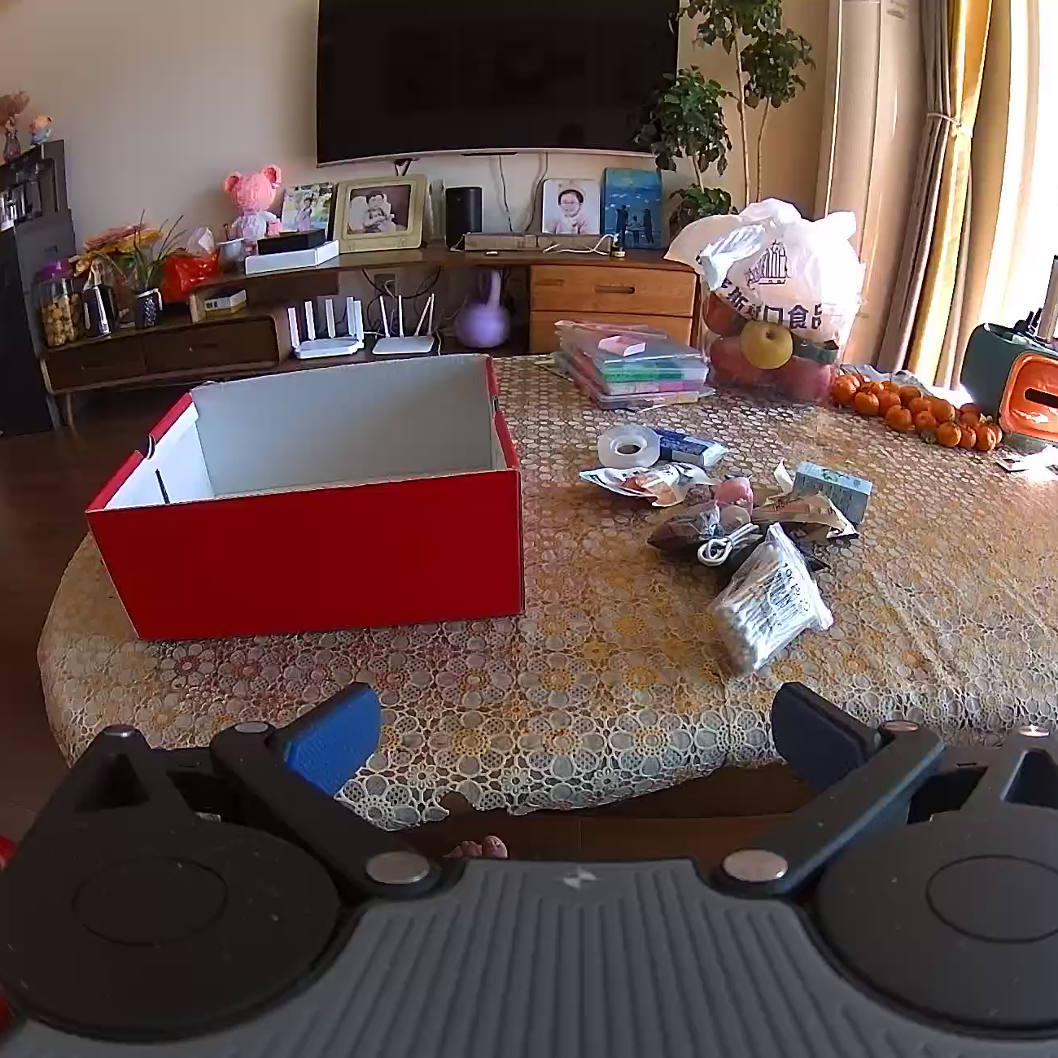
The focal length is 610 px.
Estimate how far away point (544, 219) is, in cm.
188.8
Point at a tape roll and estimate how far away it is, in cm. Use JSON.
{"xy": [628, 446], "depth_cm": 59.0}
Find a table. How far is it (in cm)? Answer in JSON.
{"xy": [948, 570], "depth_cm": 45.3}
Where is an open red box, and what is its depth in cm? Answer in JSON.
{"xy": [313, 521], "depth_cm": 32.1}
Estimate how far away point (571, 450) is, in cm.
60.0
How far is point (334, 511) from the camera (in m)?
0.32
